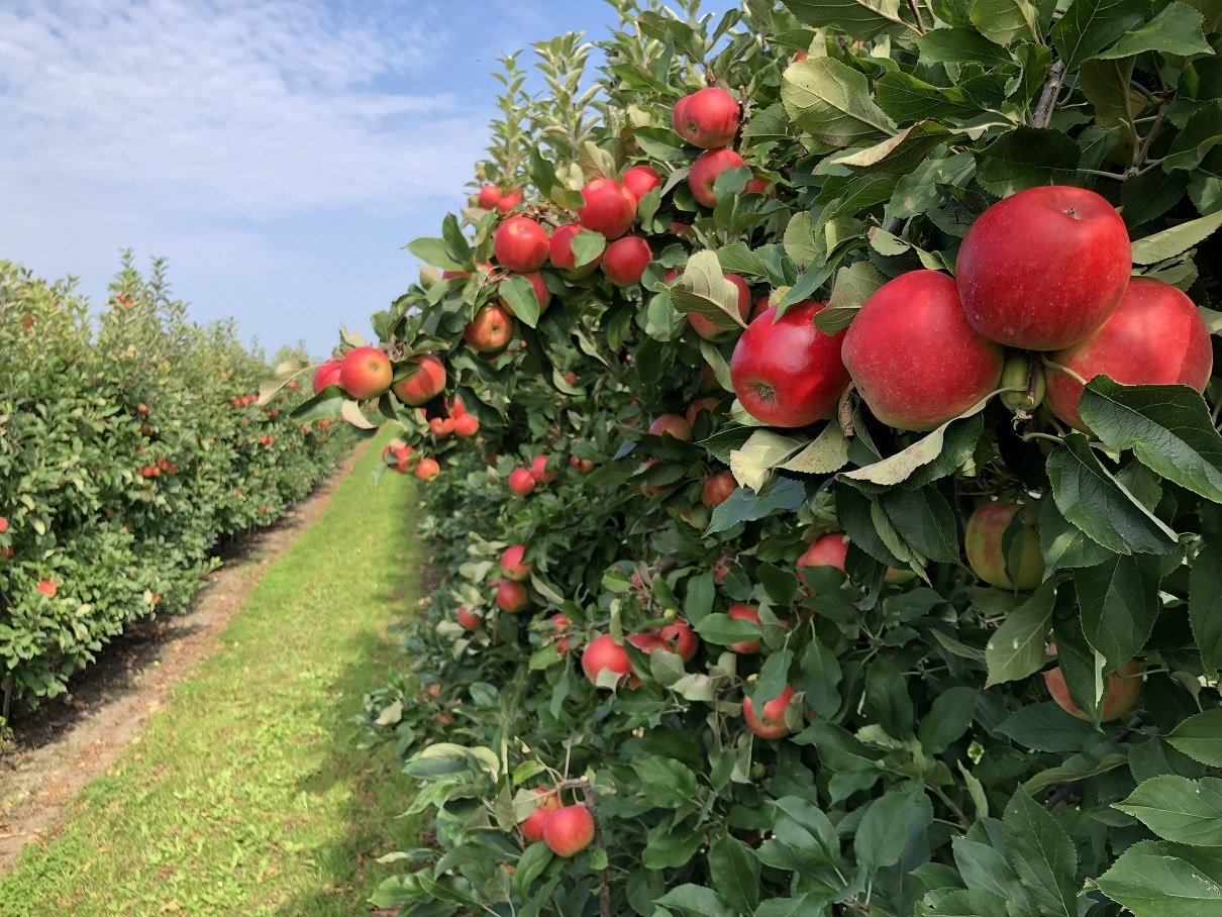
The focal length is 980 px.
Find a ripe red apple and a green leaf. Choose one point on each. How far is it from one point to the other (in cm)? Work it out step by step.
Ripe red apple: at (1043, 267), depth ≈ 41.2 cm
Green leaf: at (1103, 503), depth ≈ 43.1 cm
Offset across the image ≈ 10.6 cm
Depth offset = 43.1 - 41.2 = 1.9 cm
Distance = sqrt(offset across the image^2 + depth offset^2) = sqrt(10.6^2 + 1.9^2) = 10.8 cm
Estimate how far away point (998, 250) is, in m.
0.428
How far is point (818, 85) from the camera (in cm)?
52.8
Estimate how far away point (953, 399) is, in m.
0.452
